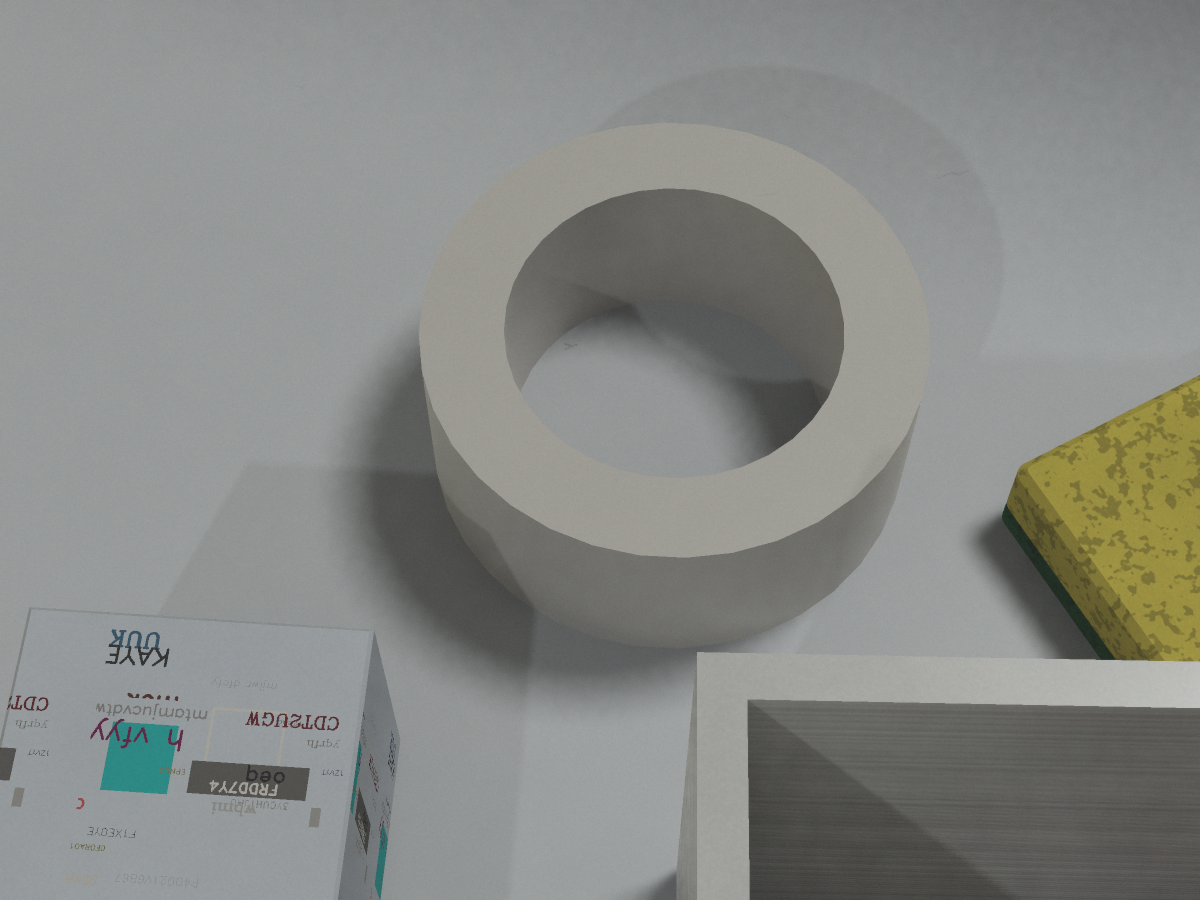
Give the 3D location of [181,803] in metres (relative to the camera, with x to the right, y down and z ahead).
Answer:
(-0.080, 0.067, 0.403)

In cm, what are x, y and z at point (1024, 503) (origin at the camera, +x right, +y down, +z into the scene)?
(9.7, 1.2, 48.5)

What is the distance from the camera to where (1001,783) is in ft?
1.263

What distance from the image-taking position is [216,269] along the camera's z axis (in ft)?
1.762

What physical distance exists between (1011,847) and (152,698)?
17.1 cm

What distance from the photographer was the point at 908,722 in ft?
1.180

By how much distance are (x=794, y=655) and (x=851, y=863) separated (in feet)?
0.293

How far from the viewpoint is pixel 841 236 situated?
1.586 feet

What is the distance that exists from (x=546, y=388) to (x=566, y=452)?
66mm

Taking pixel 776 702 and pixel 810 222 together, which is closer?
pixel 776 702

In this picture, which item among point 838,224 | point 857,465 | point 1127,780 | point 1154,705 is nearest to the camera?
point 1154,705

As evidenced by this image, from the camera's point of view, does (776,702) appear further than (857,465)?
No

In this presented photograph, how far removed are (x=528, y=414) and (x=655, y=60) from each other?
0.148 metres

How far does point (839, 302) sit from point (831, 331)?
15 mm

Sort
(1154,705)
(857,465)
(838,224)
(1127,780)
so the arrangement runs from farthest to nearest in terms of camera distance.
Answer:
1. (838,224)
2. (857,465)
3. (1127,780)
4. (1154,705)

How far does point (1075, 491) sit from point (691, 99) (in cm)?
15.7

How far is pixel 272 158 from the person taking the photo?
1.816 feet

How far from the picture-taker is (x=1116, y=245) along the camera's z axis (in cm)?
54.0

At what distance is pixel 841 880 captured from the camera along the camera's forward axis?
43.8 cm

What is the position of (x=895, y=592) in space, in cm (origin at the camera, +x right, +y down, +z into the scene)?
(6.9, 3.3, 49.3)

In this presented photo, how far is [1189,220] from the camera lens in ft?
1.783

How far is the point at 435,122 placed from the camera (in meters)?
0.559

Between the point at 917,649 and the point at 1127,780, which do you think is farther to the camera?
the point at 917,649
